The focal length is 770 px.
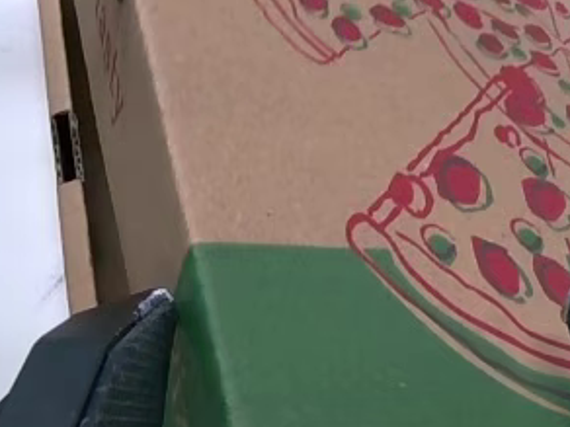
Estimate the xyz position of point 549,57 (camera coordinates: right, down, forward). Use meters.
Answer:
(0.061, -0.036, 0.175)

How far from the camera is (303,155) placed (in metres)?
0.122

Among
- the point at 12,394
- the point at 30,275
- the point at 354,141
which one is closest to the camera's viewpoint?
the point at 12,394

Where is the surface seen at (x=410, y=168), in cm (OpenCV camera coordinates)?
(2.2, -0.8, 13.0)

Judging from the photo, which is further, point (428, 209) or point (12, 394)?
point (428, 209)

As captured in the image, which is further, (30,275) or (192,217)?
(30,275)

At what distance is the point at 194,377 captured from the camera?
0.333 feet

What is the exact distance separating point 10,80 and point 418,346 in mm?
167

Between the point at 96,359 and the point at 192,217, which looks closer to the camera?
the point at 96,359

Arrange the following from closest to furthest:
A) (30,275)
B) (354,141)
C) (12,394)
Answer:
(12,394), (354,141), (30,275)

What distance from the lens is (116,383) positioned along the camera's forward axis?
78 mm

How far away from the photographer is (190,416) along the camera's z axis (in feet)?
0.340

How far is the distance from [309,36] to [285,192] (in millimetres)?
40

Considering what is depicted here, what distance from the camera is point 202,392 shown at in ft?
0.326

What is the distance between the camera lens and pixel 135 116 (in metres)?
0.128

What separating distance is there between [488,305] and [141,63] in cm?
6.8

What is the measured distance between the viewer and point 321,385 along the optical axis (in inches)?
3.84

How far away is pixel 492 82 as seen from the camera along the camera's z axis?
0.159 meters

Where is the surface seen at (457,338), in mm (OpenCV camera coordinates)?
(26, 19, 111)

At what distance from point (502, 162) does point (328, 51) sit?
0.039 metres

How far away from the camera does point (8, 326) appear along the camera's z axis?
0.612ft

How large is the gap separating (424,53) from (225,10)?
43 millimetres
